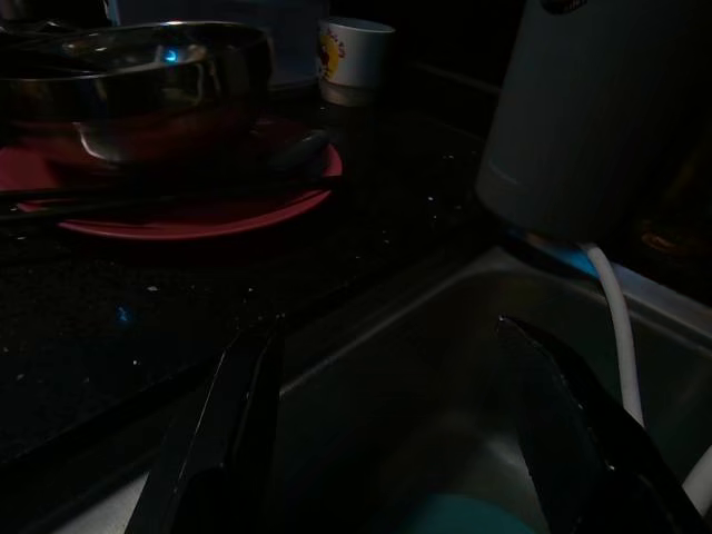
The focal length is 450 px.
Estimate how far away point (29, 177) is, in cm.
27.4
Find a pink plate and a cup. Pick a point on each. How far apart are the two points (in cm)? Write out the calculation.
Pink plate: at (23, 169), depth ~ 27.8 cm
Cup: at (352, 43), depth ~ 47.7 cm
Offset across the image ~ 26.6 cm
Depth offset = 47.7 - 27.8 = 19.9 cm
Distance = sqrt(offset across the image**2 + depth offset**2) = sqrt(26.6**2 + 19.9**2) = 33.2 cm
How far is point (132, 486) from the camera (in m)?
0.172
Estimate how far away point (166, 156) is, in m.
0.271
